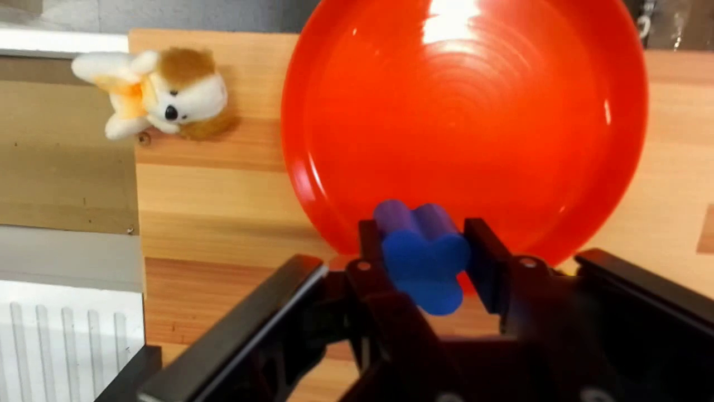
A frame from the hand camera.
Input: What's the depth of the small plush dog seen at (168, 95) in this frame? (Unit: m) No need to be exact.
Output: 0.20 meters
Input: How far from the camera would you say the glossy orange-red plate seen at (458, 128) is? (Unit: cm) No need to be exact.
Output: 22 centimeters
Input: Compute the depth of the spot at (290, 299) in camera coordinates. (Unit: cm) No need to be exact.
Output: 11 centimeters
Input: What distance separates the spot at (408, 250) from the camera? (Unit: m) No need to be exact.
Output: 0.16 meters
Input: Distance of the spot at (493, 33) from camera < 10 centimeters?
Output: no
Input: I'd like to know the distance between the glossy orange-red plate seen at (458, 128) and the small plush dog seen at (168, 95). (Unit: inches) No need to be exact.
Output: 6 inches
